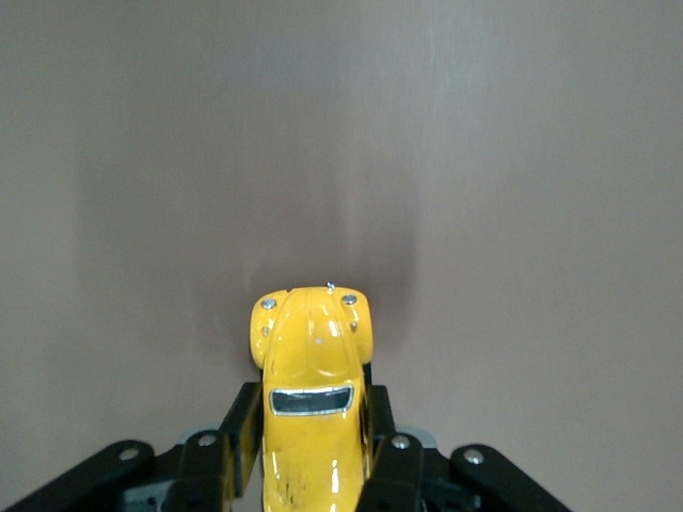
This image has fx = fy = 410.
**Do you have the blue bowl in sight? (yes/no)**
no

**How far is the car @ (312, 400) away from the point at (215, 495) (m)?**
0.06

